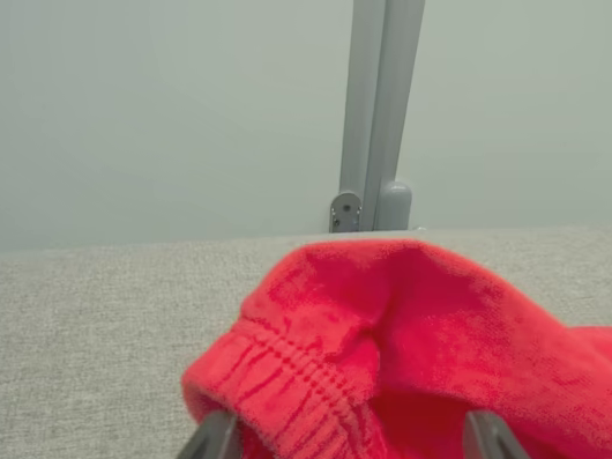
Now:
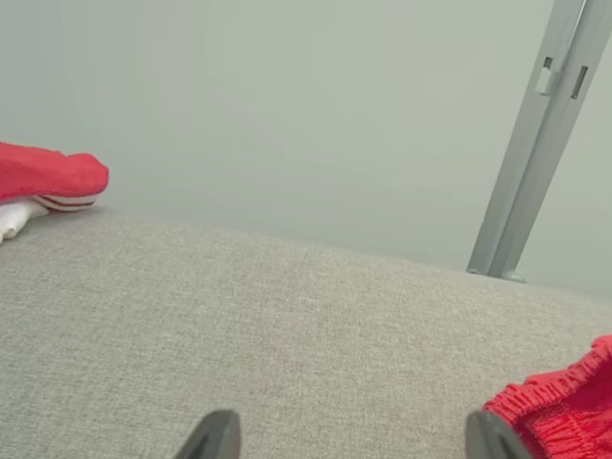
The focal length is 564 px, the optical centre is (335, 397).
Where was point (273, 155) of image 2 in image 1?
[53, 102]
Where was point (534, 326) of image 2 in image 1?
hidden
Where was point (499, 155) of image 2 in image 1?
[345, 47]
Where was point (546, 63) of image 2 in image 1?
out of view
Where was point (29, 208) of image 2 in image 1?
out of view
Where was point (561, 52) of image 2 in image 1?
out of view
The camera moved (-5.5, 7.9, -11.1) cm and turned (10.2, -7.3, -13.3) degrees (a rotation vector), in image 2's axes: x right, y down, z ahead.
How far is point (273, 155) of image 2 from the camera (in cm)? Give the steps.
In image 1: (53, 102)
Lens distortion: small
Without the rotation = (53, 102) rotated by (-10.2, 7.3, 13.3) degrees = (209, 188)
Parallax in x = 209 - 273 = -64 px
Pixels from centre = 209 - 335 = -126 px
Depth = (focal length * move right - pixels from centre * move ahead) / parallax = (564 * (-5.5) - (-126) * (-11.1)) / (-64) = (-3102 - 1398.6) / (-64) = -4500.6 / (-64) = 70.3 cm
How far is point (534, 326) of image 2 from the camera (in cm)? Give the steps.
In image 1: hidden, so can't triangulate
Depth by eye ≈ 36.9 cm
